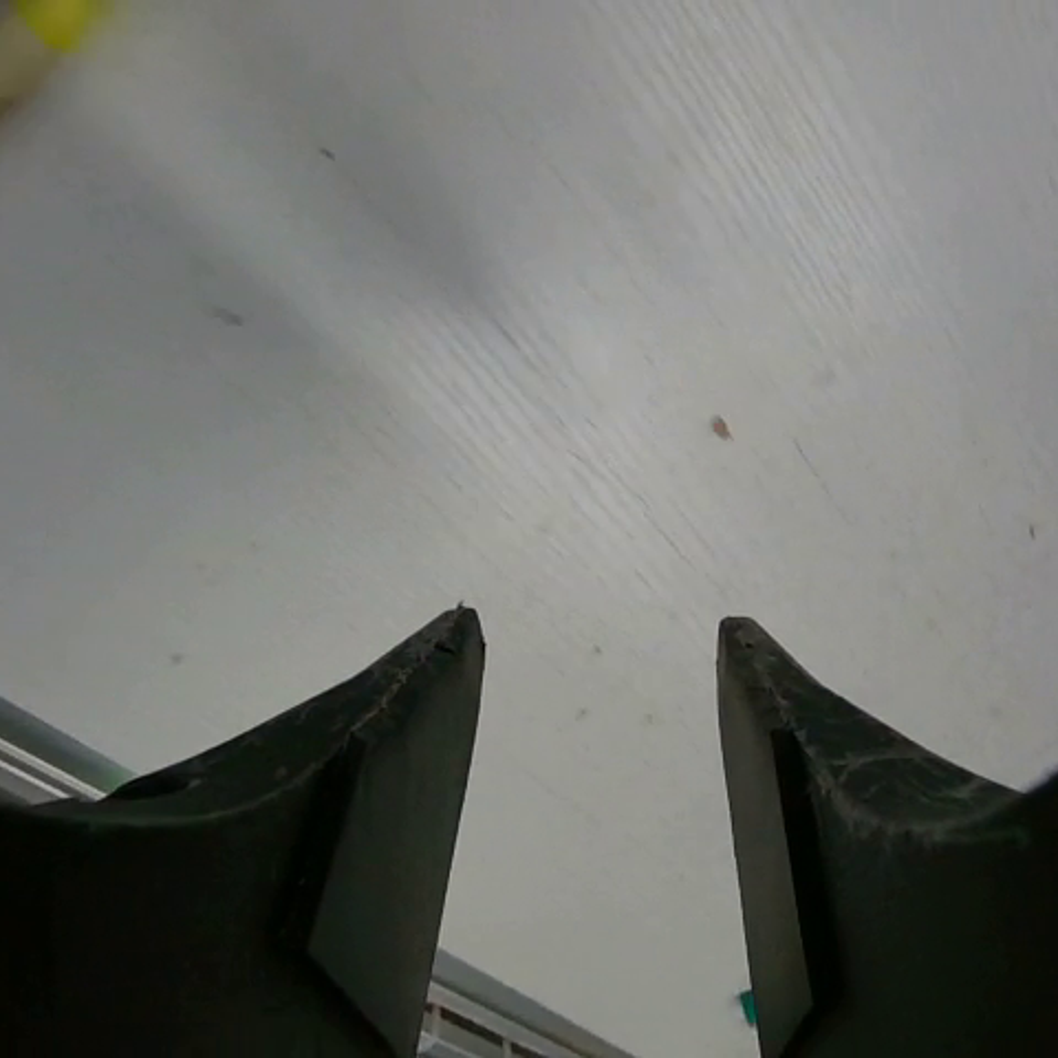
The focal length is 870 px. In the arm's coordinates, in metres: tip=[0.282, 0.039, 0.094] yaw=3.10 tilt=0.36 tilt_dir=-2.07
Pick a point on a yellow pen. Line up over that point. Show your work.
Yellow pen: pixel (9, 42)
Going straight down, the gripper lands at: (553, 430)
Offset right in the picture ~ -0.094 m
Offset up in the picture ~ 0.087 m
Picture right, in the arm's axes = (cos(yaw), sin(yaw)) = (cos(3.10), sin(3.10)) = (-0.999, 0.042)
Picture up, in the arm's axes = (-sin(yaw), cos(yaw)) = (-0.042, -0.999)
Move = offset right * picture right + offset up * picture up = -0.094 * (-0.999, 0.042) + 0.087 * (-0.042, -0.999) = (0.090, -0.091) m
New position = tip + move = (0.282, 0.039) + (0.090, -0.091) = (0.372, -0.052) m
Length of the move = sqrt(0.090**2 + (-0.091)**2) = 0.128 m
Lined up before moving (within 0.02 m)? 0.128 >= 0.02, so no
